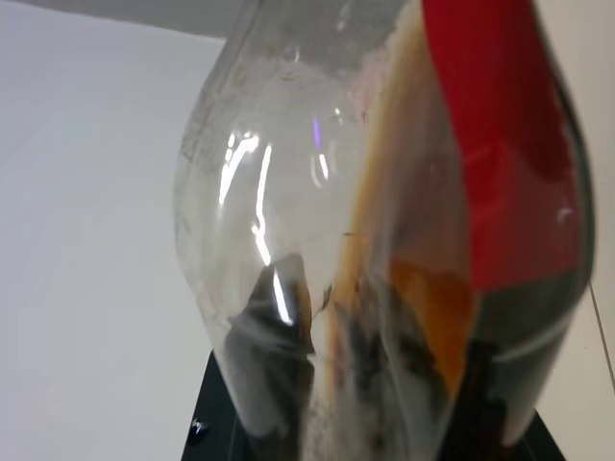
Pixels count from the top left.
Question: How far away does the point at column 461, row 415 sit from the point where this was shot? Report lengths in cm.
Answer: It's about 5.5 cm away.

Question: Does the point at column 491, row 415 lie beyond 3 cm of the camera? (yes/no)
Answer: yes

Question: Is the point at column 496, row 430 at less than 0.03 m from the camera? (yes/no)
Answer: no

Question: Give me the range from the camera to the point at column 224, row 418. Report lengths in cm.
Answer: Roughly 6.3 cm from the viewpoint.

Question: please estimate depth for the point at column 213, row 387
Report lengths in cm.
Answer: 6.9 cm.

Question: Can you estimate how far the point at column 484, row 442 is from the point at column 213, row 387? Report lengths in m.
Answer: Somewhere around 0.046 m.

